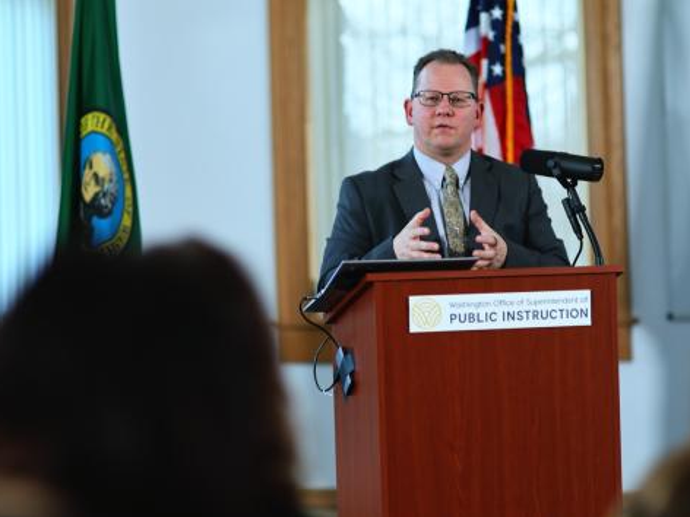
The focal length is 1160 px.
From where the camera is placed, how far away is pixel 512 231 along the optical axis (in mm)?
4082

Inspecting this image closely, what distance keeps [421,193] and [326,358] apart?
2150 millimetres

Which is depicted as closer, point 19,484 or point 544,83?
point 19,484

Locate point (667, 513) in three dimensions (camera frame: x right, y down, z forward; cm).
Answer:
(34, 27, 120)

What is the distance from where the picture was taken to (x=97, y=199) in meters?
5.32

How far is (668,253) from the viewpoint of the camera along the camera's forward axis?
5899 millimetres

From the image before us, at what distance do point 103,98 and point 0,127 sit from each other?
68 centimetres

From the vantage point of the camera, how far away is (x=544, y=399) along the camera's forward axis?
3185 mm

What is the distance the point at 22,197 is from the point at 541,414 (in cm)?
356

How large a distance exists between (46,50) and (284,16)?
1.25 meters

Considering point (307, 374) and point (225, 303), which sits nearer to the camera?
point (225, 303)

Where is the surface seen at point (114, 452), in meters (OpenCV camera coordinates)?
(-0.21, 0.17, 1.05)

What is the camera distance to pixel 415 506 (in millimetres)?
3106

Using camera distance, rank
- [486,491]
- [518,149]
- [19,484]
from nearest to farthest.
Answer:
1. [19,484]
2. [486,491]
3. [518,149]

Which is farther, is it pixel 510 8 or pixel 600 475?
pixel 510 8

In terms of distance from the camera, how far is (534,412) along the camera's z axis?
10.4 ft

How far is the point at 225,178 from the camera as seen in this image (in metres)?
6.31

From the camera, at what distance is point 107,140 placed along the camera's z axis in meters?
5.40

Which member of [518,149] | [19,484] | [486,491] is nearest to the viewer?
[19,484]

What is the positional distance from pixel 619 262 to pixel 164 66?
2.65 metres

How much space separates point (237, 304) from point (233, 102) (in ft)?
17.3

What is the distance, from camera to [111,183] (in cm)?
535

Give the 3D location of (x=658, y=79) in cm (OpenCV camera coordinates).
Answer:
(160, -92, 591)
